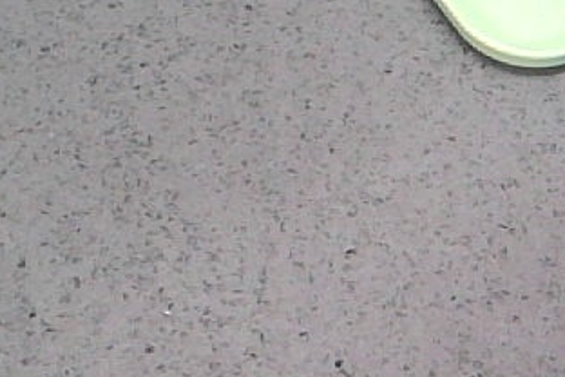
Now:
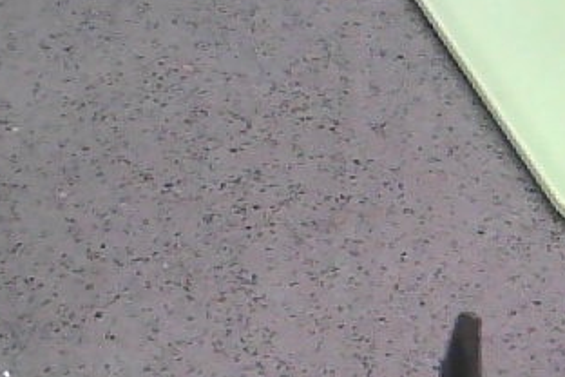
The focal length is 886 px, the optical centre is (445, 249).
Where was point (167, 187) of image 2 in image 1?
[44, 51]
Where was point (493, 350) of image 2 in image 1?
[409, 190]
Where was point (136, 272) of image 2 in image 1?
[21, 145]
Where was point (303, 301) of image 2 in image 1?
[205, 159]
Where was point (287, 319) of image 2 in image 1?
[189, 179]
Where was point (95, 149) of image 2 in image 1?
out of view
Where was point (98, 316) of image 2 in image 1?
out of view
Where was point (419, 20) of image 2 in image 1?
out of view
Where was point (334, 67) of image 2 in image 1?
out of view
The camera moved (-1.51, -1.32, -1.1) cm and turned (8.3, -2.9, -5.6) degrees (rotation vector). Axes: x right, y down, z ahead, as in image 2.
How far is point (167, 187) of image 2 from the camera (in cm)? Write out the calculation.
Match in image 1: (44, 51)
Lens distortion: small
Without the rotation = (44, 51) rotated by (-8.3, 2.9, 5.6) degrees = (120, 151)
Shift in x = 120 − 167 = -47 px
Pixels from centre = 120 − 445 = -325 px
Depth = (focal length × move right − pixels from centre × move ahead) / shift = (886 × (-1.51) − (-325) × (-1.1)) / (-47) = (-1337.86 − 357.5) / (-47) = -1695.36 / (-47) = 36.1 cm
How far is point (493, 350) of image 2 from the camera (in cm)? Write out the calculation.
Match in image 1: (409, 190)
Lens distortion: small
Without the rotation = (409, 190) rotated by (-8.3, 2.9, 5.6) degrees = (454, 317)
Shift in x = 454 − 493 = -39 px
Pixels from centre = 454 − 445 = 9 px
Depth = (focal length × move right − pixels from centre × move ahead) / shift = (886 × (-1.51) − 9 × (-1.1)) / (-39) = (-1337.86 − (-9.9)) / (-39) = -1327.96 / (-39) = 34.1 cm
